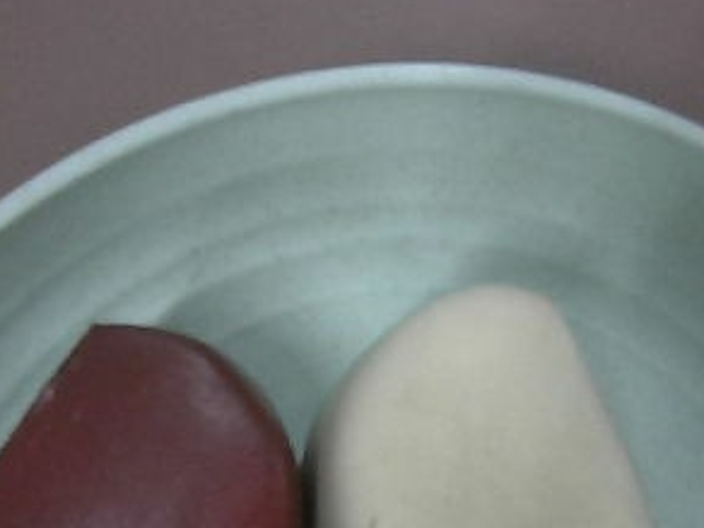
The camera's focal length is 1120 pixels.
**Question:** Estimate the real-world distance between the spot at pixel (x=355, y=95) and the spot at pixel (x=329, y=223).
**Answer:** My estimate is 2.3 centimetres.

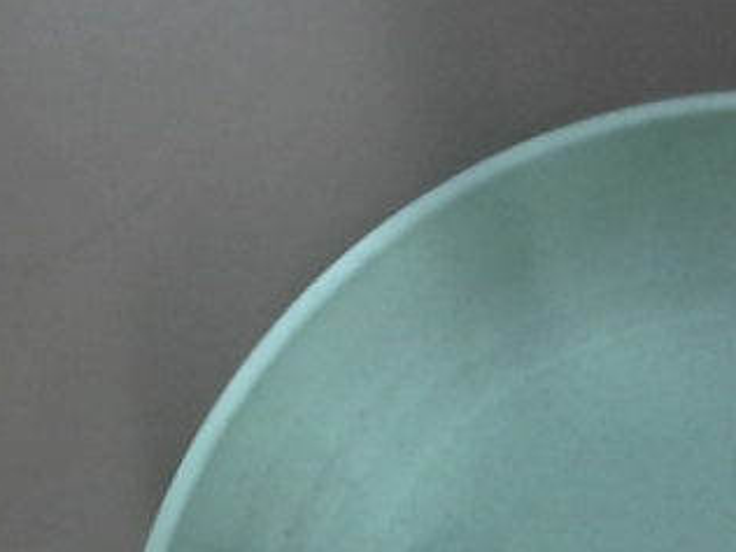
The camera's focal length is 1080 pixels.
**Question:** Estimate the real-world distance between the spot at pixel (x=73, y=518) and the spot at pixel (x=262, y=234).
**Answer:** My estimate is 5.9 centimetres.

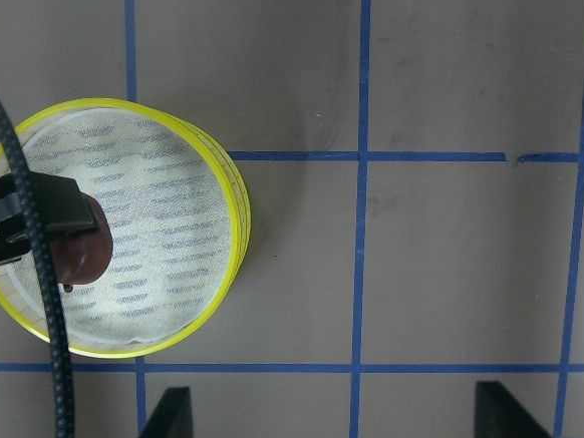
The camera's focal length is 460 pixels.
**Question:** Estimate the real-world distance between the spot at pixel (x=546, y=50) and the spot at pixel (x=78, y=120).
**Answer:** My estimate is 46.3 centimetres.

